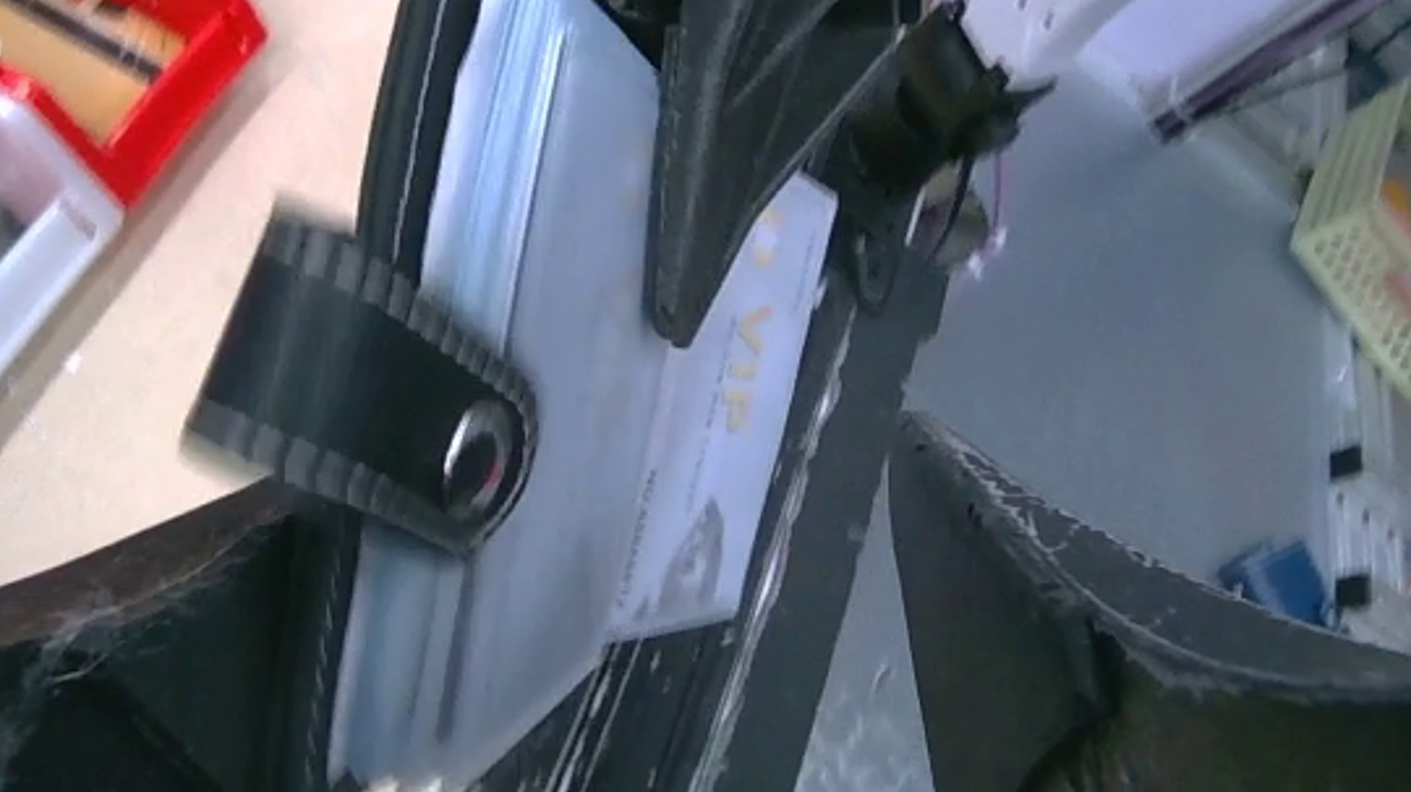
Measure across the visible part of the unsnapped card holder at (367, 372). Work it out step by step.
Physical span ≈ 9.6 cm
Opposite edges: (335, 771), (657, 91)
Apparent span = √((657 - 335)² + (771 - 91)²) = 752 px
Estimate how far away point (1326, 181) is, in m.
0.976
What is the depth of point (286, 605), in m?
0.099
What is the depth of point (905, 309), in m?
0.661
